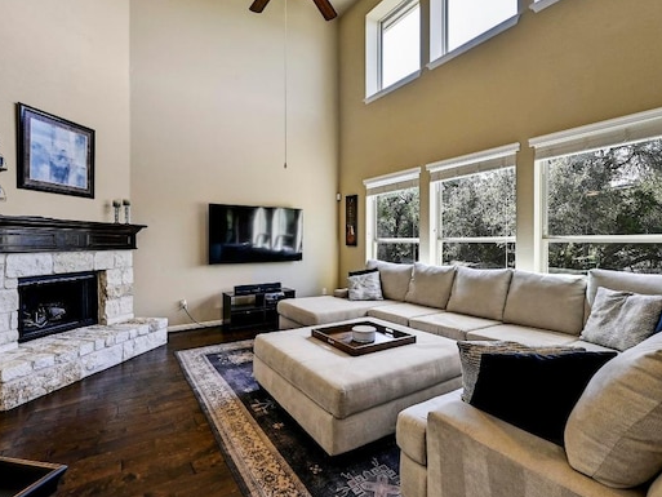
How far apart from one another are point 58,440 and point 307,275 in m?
3.90

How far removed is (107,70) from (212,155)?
1449 mm

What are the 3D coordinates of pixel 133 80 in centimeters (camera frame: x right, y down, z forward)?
(-239, -204, 447)

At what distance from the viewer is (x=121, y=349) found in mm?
3630

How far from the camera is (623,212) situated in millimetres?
2963

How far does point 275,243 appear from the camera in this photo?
5425mm

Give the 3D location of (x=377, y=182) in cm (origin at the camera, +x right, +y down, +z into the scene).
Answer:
(68, -96, 535)

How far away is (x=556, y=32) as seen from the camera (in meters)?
3.21

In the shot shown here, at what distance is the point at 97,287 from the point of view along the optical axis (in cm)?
401

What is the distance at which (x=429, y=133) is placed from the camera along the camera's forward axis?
14.8 feet

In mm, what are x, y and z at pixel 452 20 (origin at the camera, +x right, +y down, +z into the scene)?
(1480, -2786, 4436)

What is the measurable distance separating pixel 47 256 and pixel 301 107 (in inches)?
153

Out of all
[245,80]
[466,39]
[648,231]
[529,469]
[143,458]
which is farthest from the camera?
[245,80]

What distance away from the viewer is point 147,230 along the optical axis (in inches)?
181

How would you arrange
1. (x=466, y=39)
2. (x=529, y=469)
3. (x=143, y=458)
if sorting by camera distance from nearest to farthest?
(x=529, y=469) < (x=143, y=458) < (x=466, y=39)

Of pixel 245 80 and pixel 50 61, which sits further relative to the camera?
pixel 245 80

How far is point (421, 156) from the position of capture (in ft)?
15.2

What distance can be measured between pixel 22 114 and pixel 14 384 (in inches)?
87.2

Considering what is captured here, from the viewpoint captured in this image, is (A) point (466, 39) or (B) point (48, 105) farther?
(A) point (466, 39)

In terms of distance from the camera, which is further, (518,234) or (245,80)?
(245,80)

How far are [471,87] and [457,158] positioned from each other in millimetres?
760

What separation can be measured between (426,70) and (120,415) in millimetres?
4672

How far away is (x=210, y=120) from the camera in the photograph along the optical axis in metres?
4.98
